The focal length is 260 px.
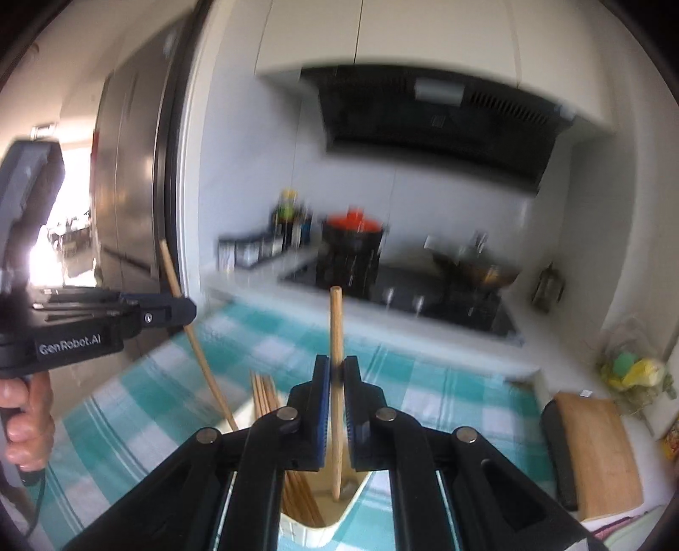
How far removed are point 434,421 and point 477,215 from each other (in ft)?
2.793

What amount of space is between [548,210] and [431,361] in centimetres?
86.3

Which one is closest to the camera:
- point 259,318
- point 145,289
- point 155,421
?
point 155,421

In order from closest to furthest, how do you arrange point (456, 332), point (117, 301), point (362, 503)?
point (117, 301), point (362, 503), point (456, 332)

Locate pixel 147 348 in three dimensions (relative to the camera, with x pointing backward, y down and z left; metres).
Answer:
(-1.065, 0.283, 0.963)

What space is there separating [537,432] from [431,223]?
0.874 meters

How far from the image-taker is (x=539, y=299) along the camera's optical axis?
0.823 m

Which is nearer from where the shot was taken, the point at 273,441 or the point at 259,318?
the point at 273,441

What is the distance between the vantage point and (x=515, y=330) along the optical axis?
0.650m

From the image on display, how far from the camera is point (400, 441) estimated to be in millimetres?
67

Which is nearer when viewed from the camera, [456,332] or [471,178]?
[456,332]

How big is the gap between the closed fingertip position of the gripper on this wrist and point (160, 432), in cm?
39.9

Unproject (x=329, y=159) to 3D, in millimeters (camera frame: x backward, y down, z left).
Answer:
(-1067, -603, 26)

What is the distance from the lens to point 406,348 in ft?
1.968

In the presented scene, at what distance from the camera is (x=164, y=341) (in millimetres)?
935

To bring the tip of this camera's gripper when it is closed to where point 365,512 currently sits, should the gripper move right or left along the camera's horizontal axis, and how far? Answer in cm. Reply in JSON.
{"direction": "right", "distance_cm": 4.0}

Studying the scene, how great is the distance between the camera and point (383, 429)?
0.077 m

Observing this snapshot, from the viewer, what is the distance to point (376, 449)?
0.237 ft

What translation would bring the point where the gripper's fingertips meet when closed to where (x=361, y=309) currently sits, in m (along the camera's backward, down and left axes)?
(-0.559, 0.006, -0.070)

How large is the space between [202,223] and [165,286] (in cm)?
28.3

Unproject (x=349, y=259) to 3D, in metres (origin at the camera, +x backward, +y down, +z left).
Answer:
(-0.867, -0.112, -0.050)

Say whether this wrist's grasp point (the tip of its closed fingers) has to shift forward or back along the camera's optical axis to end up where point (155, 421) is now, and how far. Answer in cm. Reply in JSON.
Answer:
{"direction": "forward", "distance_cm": 20.3}

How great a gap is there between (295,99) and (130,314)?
48.21 inches

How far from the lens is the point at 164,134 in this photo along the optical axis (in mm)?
560

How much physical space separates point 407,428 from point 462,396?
50.8 cm

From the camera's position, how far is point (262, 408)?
0.282m

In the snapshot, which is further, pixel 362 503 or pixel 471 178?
pixel 471 178
